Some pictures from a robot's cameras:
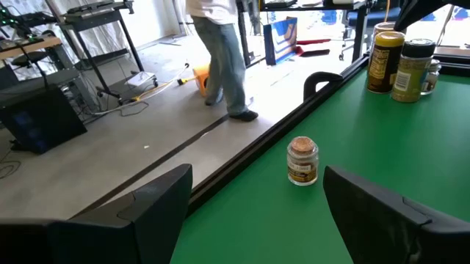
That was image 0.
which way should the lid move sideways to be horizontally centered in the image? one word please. Left.
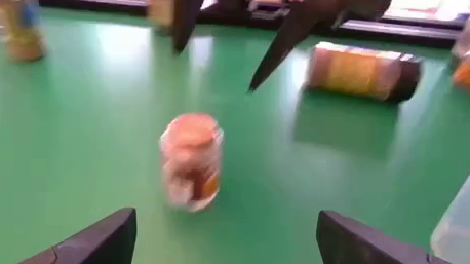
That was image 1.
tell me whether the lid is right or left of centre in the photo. Right.
